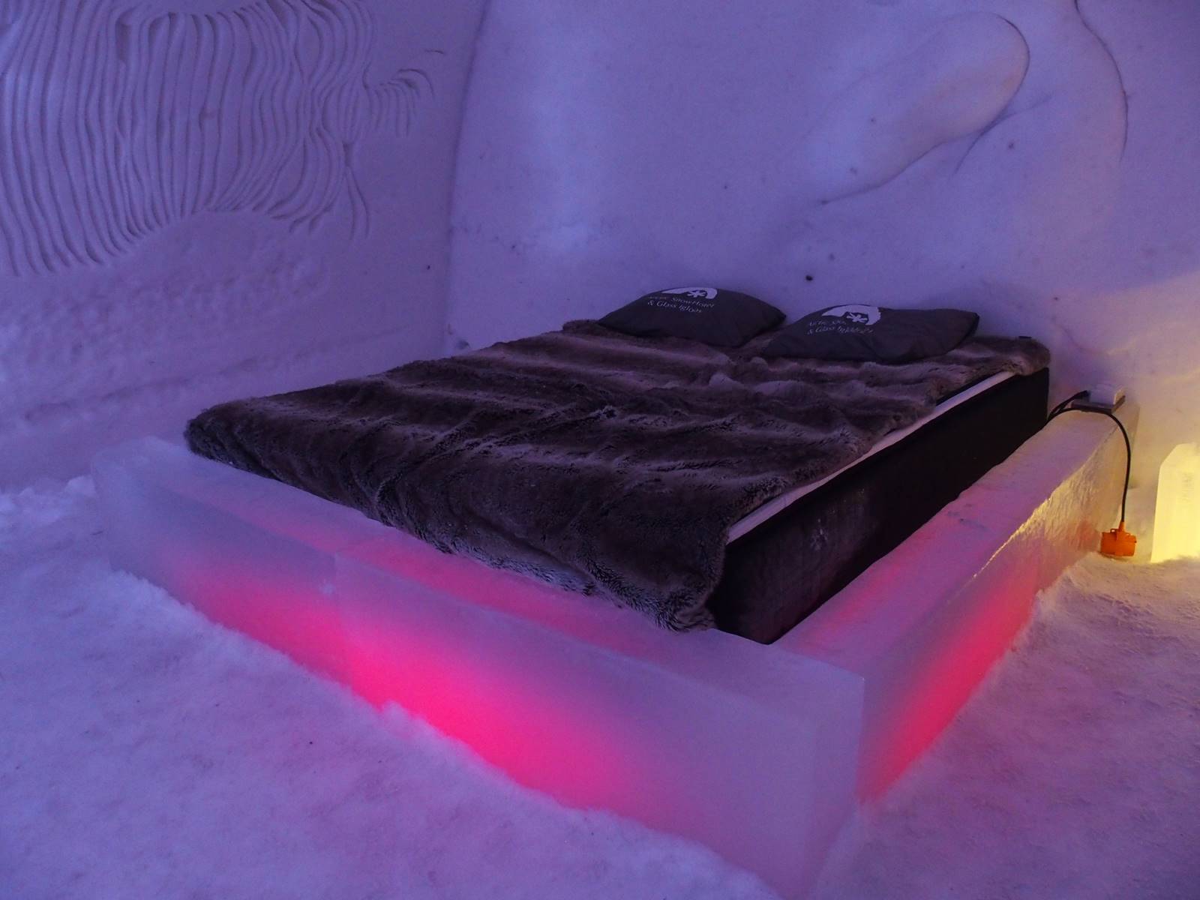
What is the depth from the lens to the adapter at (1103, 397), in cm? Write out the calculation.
Edges: (1080, 391), (1124, 403)
Actual size parallel to the image plane ≈ 16.0 cm
Size in pixels = √((1124 - 1080)² + (403 - 391)²) = 46 px
Focal length ≈ 970 px
Distance = focal length × actual size / size in pixels = 970 × 16.0 / 46 = 337.4 cm
